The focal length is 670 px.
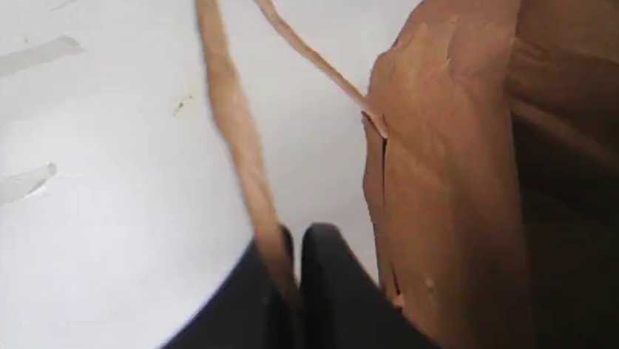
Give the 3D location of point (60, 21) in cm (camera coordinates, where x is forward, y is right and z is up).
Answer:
(51.7, -19.5, 11.9)

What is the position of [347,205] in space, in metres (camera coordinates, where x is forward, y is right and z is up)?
(0.425, 0.024, -0.019)

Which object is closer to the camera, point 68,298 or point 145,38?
point 68,298

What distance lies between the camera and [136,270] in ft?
1.384

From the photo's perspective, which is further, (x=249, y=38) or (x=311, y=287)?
(x=249, y=38)

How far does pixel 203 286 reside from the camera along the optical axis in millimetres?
413

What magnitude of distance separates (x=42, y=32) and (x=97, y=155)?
128 mm

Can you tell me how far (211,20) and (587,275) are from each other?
0.312 metres

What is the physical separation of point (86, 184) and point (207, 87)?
10.5 centimetres

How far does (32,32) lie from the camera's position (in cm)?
51.6

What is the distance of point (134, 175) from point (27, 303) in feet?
0.327

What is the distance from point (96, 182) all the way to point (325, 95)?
6.49 inches

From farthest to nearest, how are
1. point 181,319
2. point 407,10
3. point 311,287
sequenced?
point 407,10
point 181,319
point 311,287

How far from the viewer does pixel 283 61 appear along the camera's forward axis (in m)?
0.479

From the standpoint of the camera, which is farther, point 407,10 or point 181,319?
point 407,10

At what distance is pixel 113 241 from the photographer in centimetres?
43.1

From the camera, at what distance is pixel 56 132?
0.473 meters

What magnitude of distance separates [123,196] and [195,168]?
0.164 feet

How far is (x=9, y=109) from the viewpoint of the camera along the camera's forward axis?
485 millimetres

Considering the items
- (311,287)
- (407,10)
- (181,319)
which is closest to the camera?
(311,287)

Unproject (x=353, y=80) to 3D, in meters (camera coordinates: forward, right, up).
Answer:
(0.466, 0.031, 0.065)

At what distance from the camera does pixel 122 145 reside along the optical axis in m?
0.462

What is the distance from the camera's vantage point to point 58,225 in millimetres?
440
